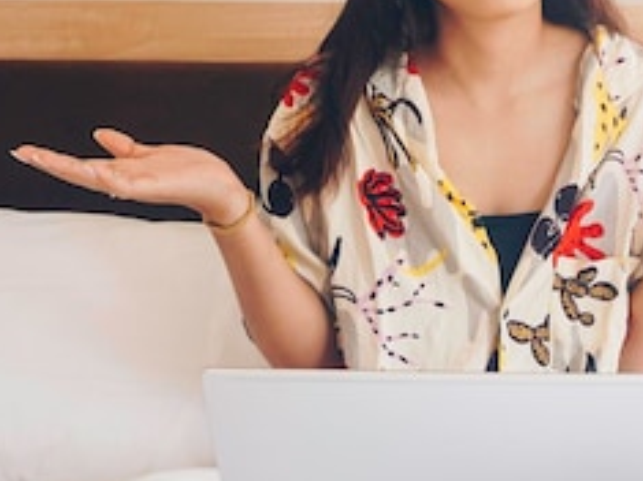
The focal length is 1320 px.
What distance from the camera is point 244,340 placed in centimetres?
171

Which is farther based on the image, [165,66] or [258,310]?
[165,66]

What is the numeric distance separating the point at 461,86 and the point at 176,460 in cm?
59

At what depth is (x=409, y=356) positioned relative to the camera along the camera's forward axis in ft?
4.46

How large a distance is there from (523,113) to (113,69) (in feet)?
2.55

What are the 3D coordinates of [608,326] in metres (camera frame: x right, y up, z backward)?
(0.30, -0.09, -1.34)

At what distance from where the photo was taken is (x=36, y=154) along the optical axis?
1.20 m

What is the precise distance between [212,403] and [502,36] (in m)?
0.62

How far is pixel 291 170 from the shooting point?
1.41m

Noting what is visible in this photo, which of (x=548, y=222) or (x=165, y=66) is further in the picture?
(x=165, y=66)

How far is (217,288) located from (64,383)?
8.9 inches

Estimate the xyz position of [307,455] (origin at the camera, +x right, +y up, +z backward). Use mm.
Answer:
(-9, -161, -992)

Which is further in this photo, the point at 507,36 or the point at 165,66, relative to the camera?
the point at 165,66

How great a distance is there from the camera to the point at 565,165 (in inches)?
53.9

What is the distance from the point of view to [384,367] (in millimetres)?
1364

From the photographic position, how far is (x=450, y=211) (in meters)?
1.35

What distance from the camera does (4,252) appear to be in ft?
5.96

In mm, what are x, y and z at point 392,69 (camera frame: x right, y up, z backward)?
(78, 186, -1437)

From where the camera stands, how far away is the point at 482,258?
1.34 metres

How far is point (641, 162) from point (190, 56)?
2.83ft

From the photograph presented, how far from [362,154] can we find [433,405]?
523mm
